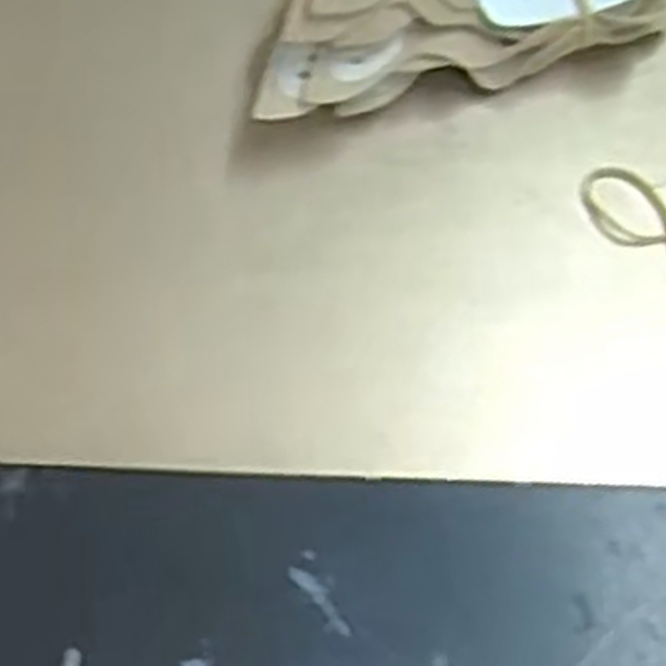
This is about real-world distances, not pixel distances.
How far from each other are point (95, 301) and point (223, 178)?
0.05m

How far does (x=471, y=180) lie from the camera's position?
38.3 cm

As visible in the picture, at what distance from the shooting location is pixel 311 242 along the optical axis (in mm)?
368

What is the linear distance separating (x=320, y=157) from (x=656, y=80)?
0.366 feet

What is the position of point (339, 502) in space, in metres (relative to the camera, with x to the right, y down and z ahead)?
(0.001, 0.042, 0.313)

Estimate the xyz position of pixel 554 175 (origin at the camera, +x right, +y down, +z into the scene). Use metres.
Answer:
(0.067, -0.048, 0.383)

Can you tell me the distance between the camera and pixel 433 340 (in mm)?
356

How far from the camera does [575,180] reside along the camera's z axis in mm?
383

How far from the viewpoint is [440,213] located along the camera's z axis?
0.38 m

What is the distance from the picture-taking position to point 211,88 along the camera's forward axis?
388 millimetres

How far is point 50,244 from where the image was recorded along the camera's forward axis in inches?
14.49

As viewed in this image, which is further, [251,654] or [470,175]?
[470,175]

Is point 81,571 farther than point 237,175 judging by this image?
No

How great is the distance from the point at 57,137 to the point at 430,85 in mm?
117

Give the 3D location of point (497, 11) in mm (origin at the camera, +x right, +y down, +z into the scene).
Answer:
(50, -98, 384)

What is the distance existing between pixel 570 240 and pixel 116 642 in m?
0.18

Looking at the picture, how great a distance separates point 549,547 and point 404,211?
0.377 ft

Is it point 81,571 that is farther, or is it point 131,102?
point 131,102

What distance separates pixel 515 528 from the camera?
313 mm

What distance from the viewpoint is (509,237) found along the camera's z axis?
37.4 cm

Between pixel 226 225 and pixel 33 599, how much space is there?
12.5 centimetres
